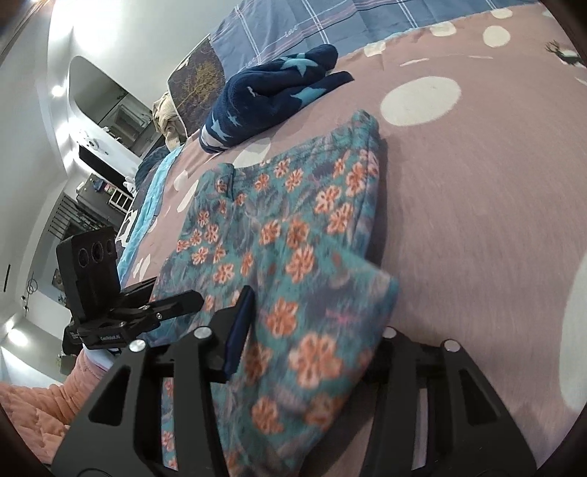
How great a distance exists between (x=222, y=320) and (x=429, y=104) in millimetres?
179

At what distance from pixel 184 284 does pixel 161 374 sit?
128mm

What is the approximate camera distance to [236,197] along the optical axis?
0.671ft

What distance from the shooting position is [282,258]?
116 mm

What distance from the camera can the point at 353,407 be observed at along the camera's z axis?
0.069 meters

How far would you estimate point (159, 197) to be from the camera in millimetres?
707

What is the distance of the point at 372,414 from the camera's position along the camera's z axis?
0.063 m

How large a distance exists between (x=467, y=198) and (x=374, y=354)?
7.7cm

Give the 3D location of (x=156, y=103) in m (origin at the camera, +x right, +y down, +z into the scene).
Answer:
(-0.987, -0.927, 1.187)

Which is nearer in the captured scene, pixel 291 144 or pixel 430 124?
pixel 430 124

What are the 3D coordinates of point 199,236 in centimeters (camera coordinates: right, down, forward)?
(-9.3, 0.3, 20.6)

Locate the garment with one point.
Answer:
(293, 219)

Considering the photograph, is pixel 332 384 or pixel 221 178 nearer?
pixel 332 384

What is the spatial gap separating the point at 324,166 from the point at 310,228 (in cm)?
5.3

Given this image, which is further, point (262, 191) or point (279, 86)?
point (279, 86)

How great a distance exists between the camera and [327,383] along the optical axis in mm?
65

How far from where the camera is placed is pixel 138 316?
5.52 inches

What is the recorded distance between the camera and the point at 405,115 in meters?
0.128
